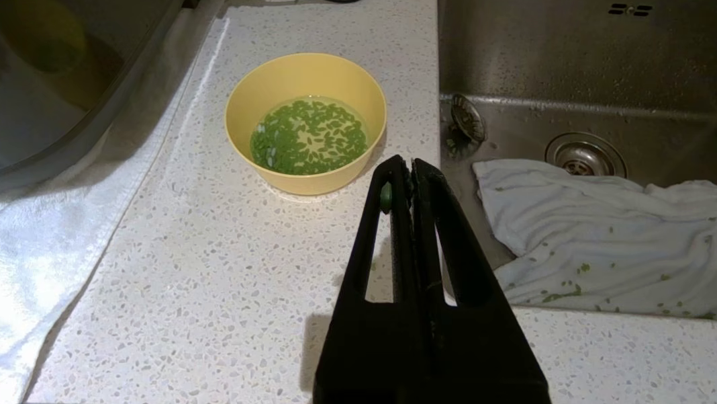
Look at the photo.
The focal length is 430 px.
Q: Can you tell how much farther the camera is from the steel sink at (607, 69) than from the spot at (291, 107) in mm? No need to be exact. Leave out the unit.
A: 169
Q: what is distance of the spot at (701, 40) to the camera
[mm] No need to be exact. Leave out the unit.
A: 459
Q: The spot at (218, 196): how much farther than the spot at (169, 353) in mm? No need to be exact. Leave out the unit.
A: 52
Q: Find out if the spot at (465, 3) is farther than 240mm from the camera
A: yes
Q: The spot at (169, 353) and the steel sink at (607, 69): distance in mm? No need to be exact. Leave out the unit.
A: 534
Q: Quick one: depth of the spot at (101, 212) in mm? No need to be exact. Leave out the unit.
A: 306
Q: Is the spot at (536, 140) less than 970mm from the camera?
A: yes
